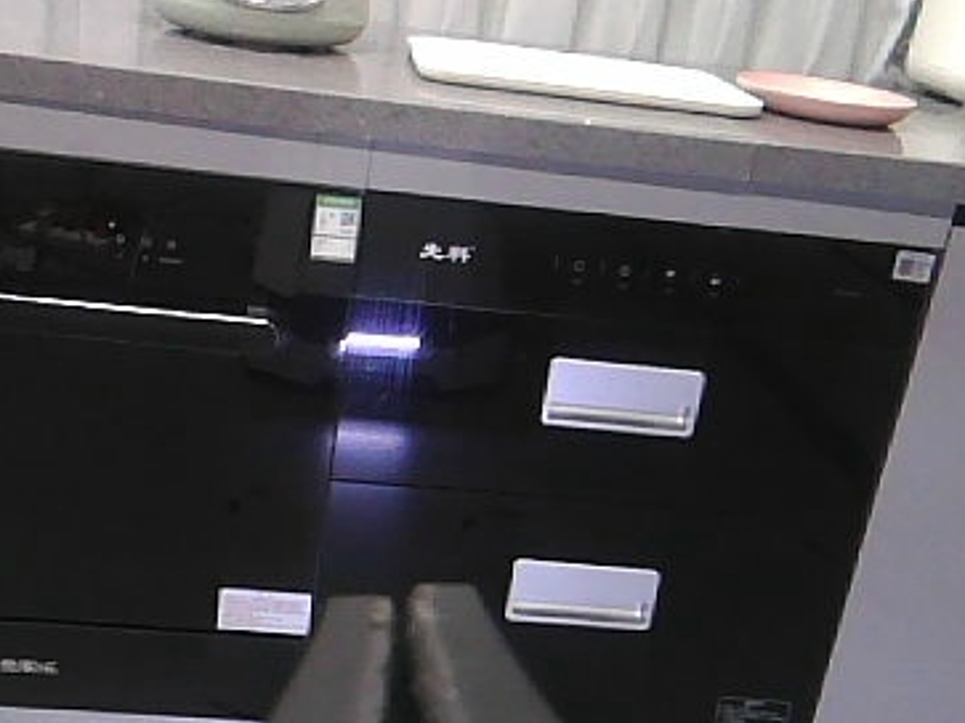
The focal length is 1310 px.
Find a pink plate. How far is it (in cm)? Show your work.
Position in the image: (830, 110)
Edges: (741, 85), (906, 113)
Size in pixels = sqrt((906 - 741)^2 + (113 - 85)^2) = 167 px
Physical size ≈ 17.5 cm
Depth = focal length * physical size / size in pixels = 1310 * 17.5 / 167 = 137.3 cm
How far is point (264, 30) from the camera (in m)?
1.375
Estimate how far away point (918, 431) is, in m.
1.388
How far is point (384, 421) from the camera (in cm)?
134.3
